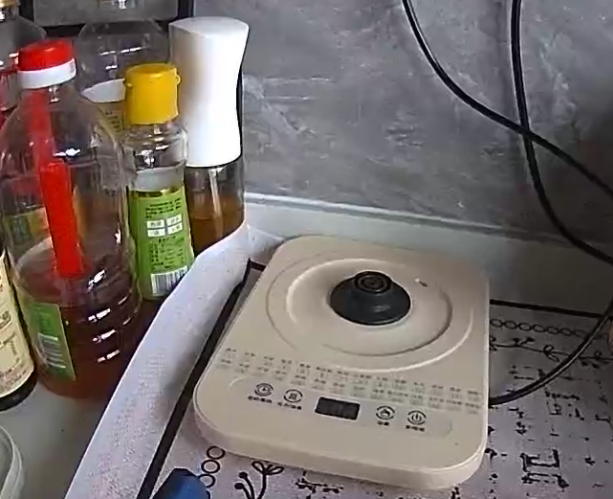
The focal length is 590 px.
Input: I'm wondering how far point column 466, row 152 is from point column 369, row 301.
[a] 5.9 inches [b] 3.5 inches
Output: [a] 5.9 inches
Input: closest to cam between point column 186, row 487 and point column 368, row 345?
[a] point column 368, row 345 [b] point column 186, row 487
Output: [b] point column 186, row 487
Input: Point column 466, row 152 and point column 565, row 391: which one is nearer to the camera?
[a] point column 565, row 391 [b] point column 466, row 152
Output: [a] point column 565, row 391
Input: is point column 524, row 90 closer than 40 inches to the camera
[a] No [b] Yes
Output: [b] Yes
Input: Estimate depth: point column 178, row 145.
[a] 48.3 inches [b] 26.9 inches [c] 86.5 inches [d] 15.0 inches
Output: [d] 15.0 inches
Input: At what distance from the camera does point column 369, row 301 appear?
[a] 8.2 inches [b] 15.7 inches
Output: [b] 15.7 inches
